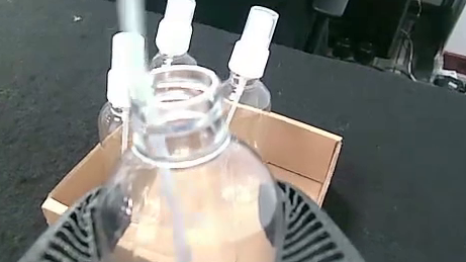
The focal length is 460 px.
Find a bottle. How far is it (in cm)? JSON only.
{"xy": [188, 216], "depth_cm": 10.4}
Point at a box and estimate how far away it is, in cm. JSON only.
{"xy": [298, 153], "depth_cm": 36.0}
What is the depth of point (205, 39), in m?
0.504
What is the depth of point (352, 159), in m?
0.374
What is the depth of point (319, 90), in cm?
43.5
